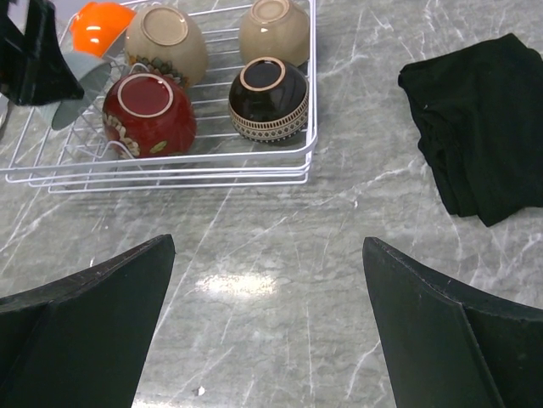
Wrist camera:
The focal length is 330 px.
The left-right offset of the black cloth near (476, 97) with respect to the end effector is 9.2 inches right.
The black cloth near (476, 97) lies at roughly 15.1 inches from the camera.
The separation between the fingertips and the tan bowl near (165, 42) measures 14.7 inches.
